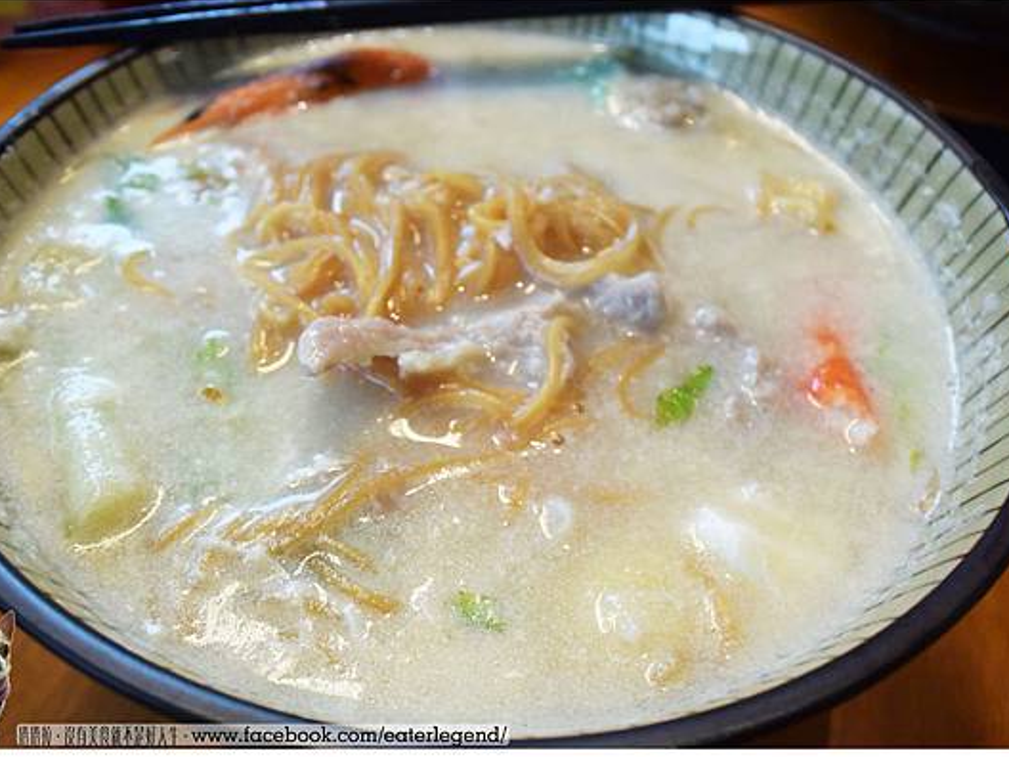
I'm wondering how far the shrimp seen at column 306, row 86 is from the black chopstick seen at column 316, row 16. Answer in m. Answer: I get 0.016 m.
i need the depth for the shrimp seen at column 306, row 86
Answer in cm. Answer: It's about 32.9 cm away.
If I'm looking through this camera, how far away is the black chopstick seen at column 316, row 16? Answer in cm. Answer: About 32.2 cm.
